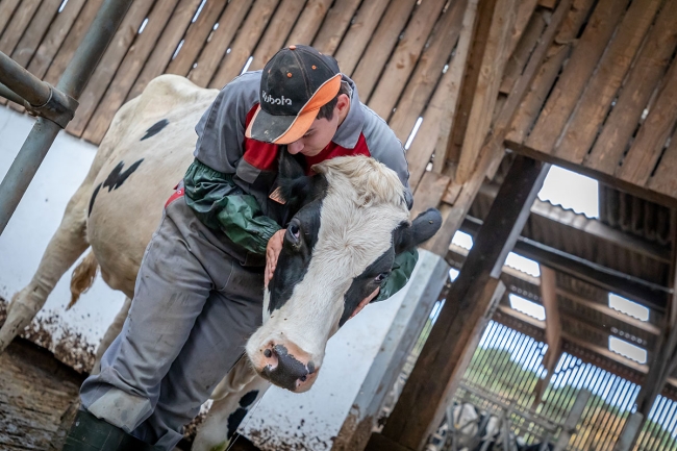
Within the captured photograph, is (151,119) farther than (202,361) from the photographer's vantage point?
Yes

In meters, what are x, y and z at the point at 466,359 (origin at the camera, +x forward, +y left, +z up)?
(6.52, -1.05, -1.10)

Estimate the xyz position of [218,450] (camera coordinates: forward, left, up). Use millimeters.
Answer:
(3512, 532, -995)

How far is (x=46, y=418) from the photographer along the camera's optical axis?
4273 mm

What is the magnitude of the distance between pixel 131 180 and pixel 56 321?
239 centimetres

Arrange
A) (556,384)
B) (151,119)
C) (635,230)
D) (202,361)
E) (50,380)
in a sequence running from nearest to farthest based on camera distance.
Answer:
(202,361), (151,119), (50,380), (635,230), (556,384)

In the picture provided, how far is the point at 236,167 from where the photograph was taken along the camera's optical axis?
2691 mm

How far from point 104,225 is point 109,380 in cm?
140

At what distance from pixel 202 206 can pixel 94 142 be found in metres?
3.57

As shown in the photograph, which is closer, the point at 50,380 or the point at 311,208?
the point at 311,208

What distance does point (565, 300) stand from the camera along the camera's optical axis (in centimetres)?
1558

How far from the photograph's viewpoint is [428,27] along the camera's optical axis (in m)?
5.28

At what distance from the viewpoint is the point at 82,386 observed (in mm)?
2621

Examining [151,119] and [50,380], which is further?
[50,380]

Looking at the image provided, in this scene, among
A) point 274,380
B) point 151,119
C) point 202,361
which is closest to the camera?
point 274,380

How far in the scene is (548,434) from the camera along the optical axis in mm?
9977

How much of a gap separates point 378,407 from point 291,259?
2.66 metres

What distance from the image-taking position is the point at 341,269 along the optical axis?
8.04 feet

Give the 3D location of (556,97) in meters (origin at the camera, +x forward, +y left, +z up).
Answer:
(4.89, -1.34, 0.79)

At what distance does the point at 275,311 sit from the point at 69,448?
0.81 metres

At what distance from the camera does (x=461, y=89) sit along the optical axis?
4.71 meters

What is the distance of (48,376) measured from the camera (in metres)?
5.40

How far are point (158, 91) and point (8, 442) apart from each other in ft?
7.06
